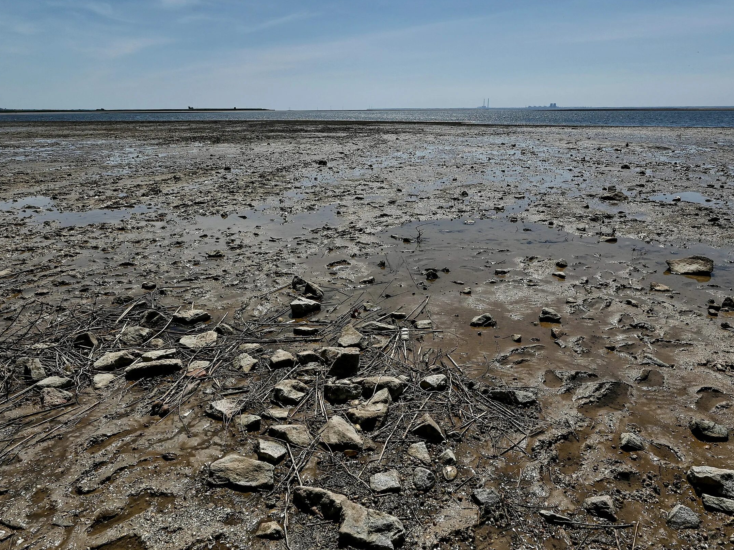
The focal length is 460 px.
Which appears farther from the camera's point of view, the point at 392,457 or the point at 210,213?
the point at 210,213

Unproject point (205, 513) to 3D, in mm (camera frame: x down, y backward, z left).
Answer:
(1529, -2893, 1035)

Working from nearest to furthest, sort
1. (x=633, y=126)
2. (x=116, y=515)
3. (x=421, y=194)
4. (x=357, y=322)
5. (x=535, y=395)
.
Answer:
(x=116, y=515)
(x=535, y=395)
(x=357, y=322)
(x=421, y=194)
(x=633, y=126)

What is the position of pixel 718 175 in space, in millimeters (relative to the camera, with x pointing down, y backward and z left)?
(-3776, -17661, -13288)

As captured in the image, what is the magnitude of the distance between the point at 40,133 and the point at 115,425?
5239 centimetres

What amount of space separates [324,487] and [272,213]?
366 inches

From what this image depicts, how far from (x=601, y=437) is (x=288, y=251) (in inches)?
240

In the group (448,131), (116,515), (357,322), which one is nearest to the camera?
(116,515)

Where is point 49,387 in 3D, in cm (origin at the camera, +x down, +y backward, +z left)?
(103, -413, 291)

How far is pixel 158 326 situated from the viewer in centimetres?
544

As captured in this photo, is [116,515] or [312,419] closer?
[116,515]

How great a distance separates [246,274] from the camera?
726 cm

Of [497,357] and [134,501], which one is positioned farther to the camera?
[497,357]

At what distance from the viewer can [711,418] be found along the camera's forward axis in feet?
12.8

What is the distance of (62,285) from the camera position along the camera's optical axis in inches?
263

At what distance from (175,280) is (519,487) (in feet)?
18.6

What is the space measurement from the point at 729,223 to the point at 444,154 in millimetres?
17025

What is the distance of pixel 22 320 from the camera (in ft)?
18.3

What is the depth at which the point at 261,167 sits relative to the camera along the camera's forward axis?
20.1 meters

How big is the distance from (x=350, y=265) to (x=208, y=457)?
4704mm

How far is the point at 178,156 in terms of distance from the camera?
24.6m

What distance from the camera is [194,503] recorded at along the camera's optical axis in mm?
2964

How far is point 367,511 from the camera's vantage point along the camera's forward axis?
9.33ft
